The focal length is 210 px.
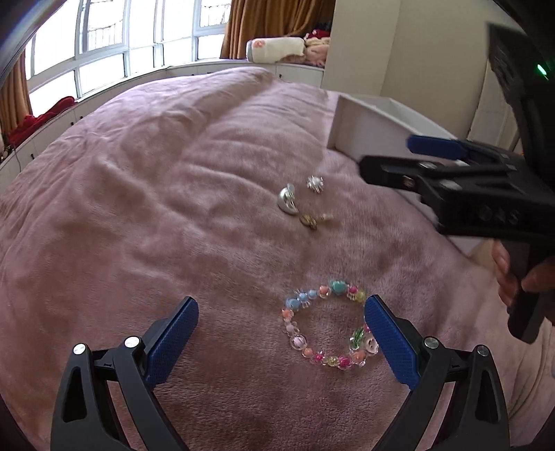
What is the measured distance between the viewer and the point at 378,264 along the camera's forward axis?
18.8 centimetres

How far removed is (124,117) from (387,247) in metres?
0.683

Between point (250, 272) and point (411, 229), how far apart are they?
0.200 meters

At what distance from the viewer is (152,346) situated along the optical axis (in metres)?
0.064

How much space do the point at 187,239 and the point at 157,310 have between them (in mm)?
63

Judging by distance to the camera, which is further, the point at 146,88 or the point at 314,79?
the point at 314,79

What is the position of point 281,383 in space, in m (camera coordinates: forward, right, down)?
(0.113, 0.001, 0.091)

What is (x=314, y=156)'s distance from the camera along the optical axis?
0.280m

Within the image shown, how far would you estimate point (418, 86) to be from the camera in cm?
91.6

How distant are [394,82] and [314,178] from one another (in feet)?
4.516

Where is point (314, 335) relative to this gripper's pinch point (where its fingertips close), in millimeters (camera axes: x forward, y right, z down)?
(8, 25, 33)

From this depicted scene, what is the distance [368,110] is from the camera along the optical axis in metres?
0.233

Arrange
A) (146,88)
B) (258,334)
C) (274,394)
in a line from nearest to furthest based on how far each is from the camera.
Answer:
(274,394) < (258,334) < (146,88)

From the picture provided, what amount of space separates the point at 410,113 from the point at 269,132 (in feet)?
0.933

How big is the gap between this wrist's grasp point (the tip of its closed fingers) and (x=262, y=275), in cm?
3.2

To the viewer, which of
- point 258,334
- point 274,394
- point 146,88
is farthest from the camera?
point 146,88

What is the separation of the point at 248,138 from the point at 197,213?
0.146m

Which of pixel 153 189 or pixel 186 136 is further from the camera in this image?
pixel 186 136

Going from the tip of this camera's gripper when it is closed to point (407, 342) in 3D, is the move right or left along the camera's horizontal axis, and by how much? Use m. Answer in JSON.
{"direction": "right", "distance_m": 0.052}

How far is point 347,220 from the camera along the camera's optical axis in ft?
0.698

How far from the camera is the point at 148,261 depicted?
14.1cm

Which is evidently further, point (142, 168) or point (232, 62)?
point (232, 62)

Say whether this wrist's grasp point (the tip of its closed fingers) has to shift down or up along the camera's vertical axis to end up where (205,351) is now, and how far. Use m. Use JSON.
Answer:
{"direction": "down", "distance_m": 0.034}

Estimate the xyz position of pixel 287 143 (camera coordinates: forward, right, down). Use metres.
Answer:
(0.278, 0.011, -0.135)

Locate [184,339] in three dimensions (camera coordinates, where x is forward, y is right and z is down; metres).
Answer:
(0.091, -0.048, 0.050)

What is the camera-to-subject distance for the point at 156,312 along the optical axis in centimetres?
11.8

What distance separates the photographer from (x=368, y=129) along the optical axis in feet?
0.837
